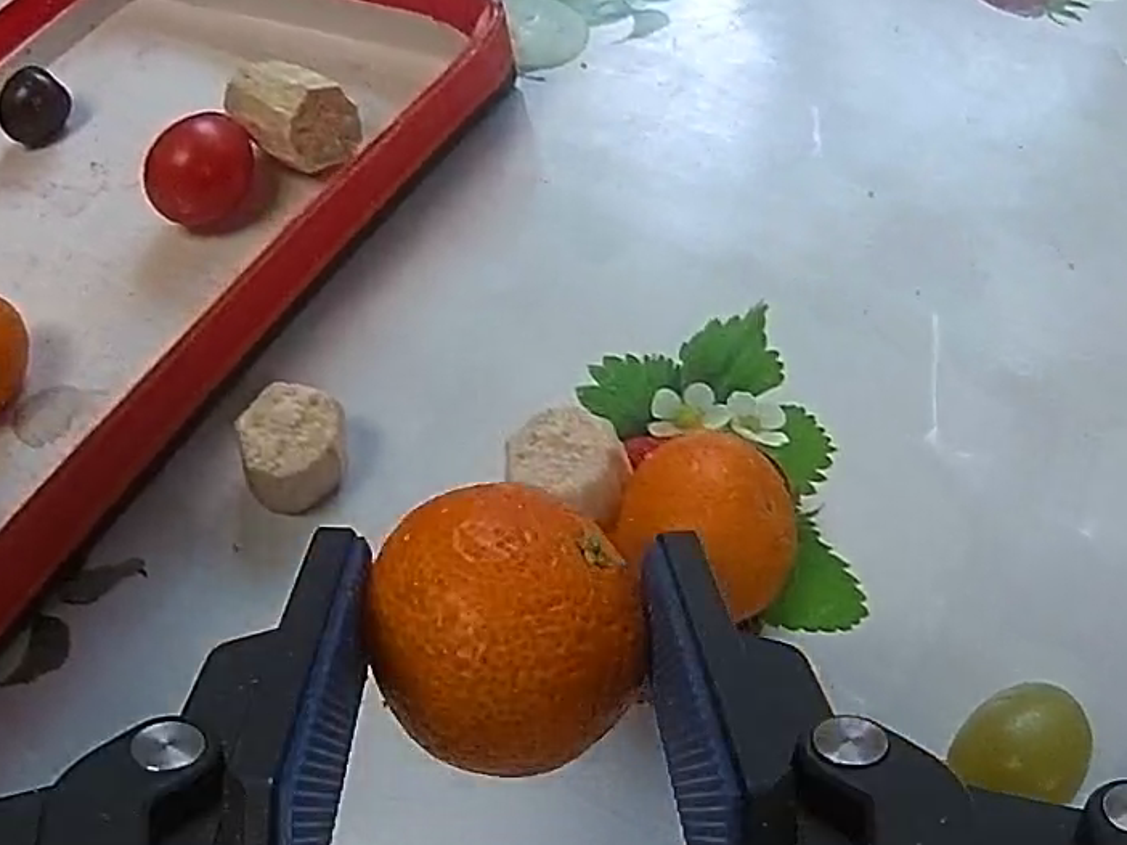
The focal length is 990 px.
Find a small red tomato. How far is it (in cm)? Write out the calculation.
Position in the image: (211, 179)
Edge pixels: (153, 205), (256, 143)
Apparent size = sqrt((256 - 153)**2 + (205 - 143)**2) = 120 px
Actual size ~ 3.4 cm
Depth = focal length * actual size / apparent size = 990 * 3.4 / 120 = 28.1 cm
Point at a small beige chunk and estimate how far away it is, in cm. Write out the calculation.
Position in the image: (291, 432)
Edge pixels: (289, 383), (289, 513)
Apparent size = 513 - 383 = 130 px
Actual size ~ 2.8 cm
Depth = focal length * actual size / apparent size = 990 * 2.8 / 130 = 21.3 cm
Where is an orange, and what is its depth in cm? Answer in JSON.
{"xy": [504, 614], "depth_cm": 10.3}
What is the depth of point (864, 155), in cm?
25.8
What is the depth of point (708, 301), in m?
0.23
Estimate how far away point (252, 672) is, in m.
0.09
